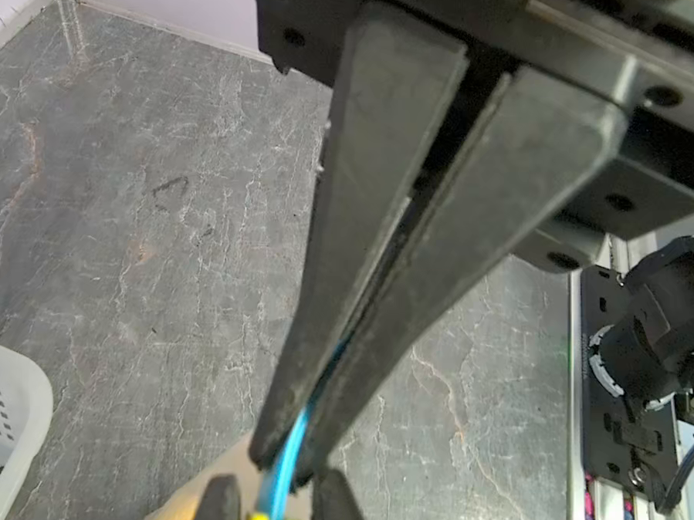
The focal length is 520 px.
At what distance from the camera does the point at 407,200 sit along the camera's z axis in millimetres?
94

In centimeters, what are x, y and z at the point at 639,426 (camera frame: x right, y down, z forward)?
(23.1, 12.3, 48.4)

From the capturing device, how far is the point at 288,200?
543 mm

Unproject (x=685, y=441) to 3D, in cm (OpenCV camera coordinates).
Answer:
(27.6, 13.8, 50.4)

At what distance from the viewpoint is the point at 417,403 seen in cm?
46.4

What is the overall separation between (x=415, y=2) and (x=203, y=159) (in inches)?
19.42

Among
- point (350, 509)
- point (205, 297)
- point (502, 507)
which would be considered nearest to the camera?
point (350, 509)

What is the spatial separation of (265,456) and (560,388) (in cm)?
45.5

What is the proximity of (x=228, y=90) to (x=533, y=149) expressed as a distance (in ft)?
1.90

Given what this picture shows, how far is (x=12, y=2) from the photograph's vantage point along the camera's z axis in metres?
0.62

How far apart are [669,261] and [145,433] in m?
0.40

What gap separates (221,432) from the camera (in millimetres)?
414

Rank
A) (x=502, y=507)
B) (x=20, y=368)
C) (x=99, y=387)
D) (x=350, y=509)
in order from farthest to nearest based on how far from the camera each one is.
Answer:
(x=502, y=507) > (x=99, y=387) > (x=20, y=368) > (x=350, y=509)

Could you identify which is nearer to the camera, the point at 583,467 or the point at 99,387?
the point at 99,387

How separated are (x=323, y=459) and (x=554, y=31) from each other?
79mm

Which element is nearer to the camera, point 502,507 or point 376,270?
point 376,270

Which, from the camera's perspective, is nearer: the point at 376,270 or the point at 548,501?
the point at 376,270

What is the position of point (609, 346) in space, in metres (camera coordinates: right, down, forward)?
(0.216, 0.065, 0.494)

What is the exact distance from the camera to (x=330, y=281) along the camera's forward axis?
9.1 centimetres

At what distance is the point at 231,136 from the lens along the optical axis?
57.4 cm

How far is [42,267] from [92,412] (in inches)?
5.53

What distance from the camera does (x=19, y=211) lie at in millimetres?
470

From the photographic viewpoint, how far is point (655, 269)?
0.42m
